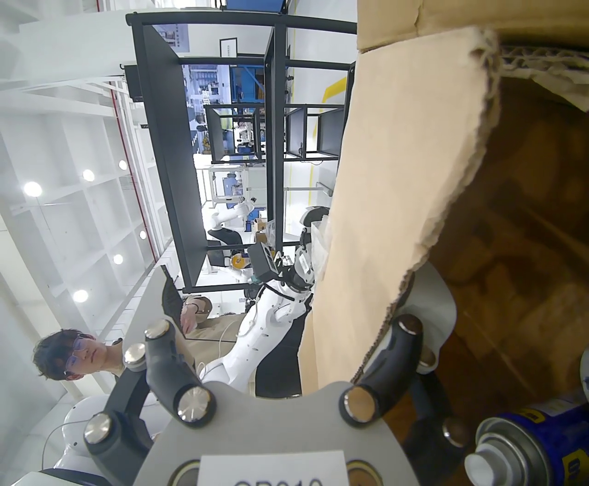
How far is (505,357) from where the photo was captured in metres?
0.194

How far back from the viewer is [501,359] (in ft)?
0.647

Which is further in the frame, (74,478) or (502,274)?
(74,478)

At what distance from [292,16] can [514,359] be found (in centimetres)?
74.9

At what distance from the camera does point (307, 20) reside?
0.509 m

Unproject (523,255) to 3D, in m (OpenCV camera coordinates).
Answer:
(0.199, 0.007, 0.178)

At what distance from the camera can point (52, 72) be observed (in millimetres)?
2679

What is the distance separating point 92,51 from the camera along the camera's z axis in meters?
2.602

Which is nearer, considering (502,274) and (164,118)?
(502,274)

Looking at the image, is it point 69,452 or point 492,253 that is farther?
point 69,452

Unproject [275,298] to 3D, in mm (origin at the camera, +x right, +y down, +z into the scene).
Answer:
(-28, 120, 498)

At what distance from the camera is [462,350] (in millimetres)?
235

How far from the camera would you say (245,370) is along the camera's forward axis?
574 millimetres

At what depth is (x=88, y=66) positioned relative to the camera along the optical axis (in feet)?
8.849

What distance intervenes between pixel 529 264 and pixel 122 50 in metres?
4.213

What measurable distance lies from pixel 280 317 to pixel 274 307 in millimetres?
26

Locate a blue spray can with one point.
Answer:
(529,442)

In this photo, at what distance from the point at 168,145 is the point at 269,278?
0.540 metres
